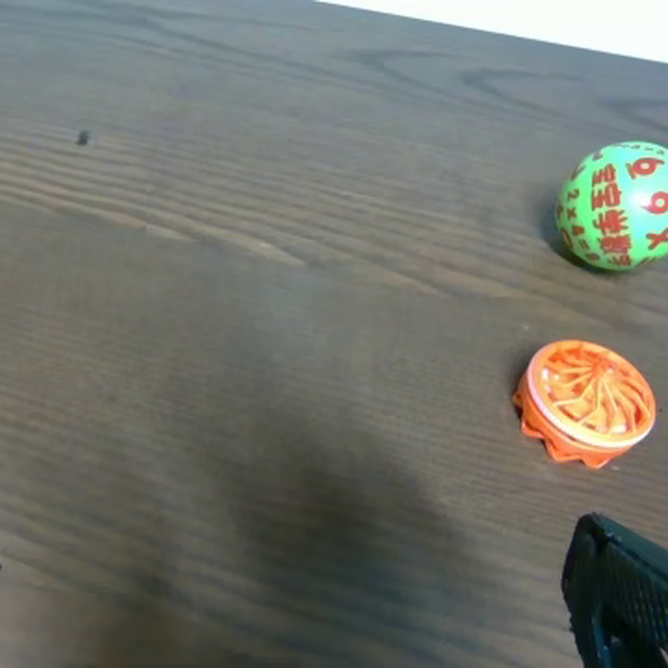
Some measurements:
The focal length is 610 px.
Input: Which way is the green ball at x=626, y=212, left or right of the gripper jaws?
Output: Right
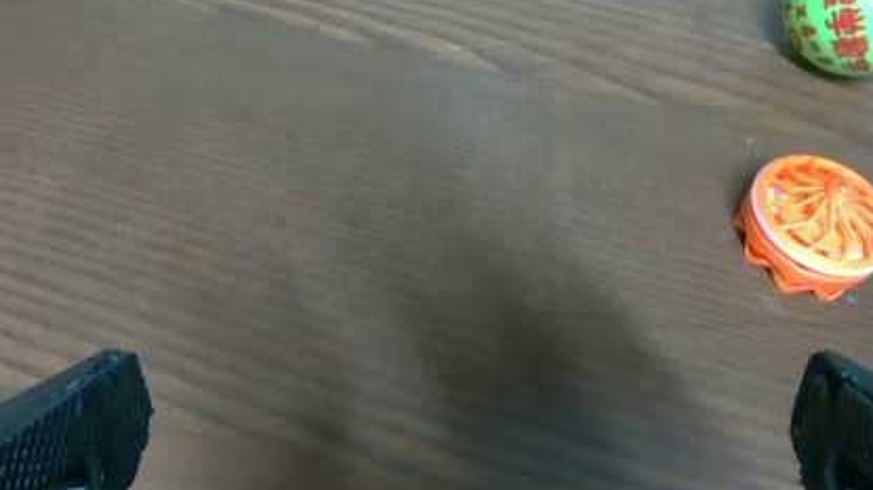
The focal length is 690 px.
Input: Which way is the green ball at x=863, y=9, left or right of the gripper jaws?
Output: Right
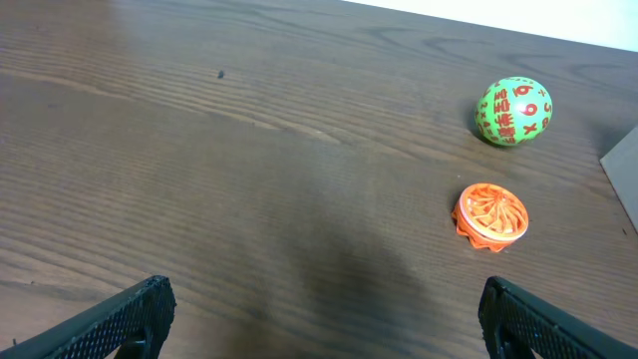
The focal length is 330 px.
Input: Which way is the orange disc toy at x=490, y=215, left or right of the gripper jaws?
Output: Right
